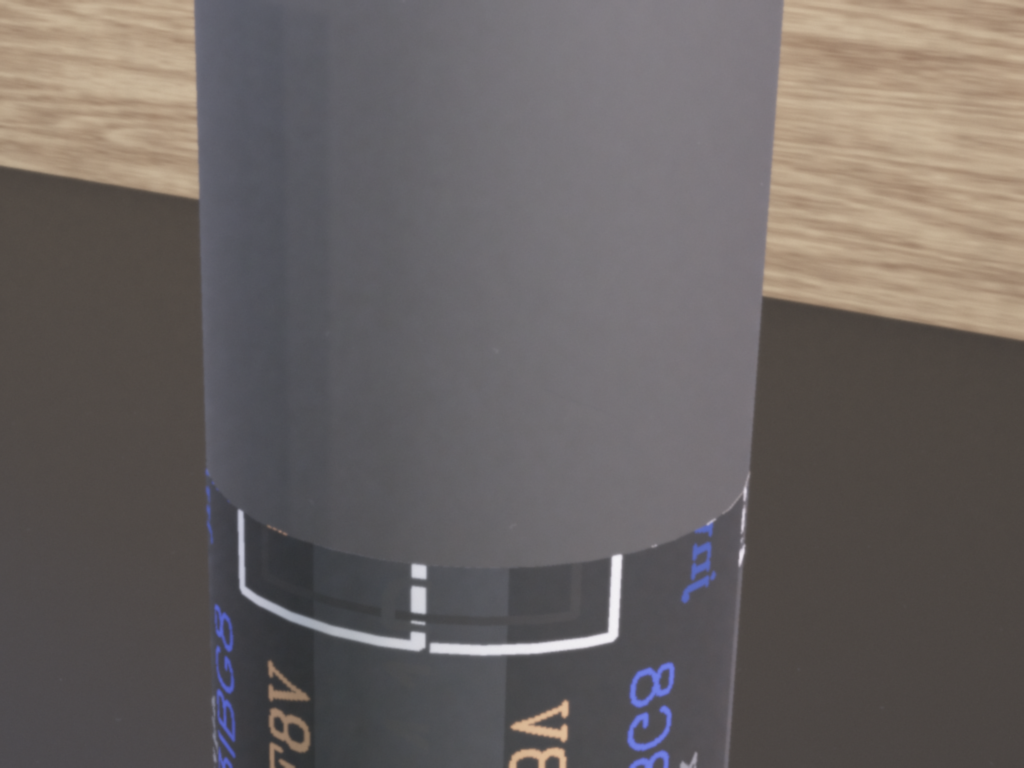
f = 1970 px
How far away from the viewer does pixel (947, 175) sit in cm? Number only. 299
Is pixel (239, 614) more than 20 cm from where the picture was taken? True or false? True
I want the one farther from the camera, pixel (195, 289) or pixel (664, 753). pixel (195, 289)
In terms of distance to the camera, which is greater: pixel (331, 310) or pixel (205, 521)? pixel (205, 521)
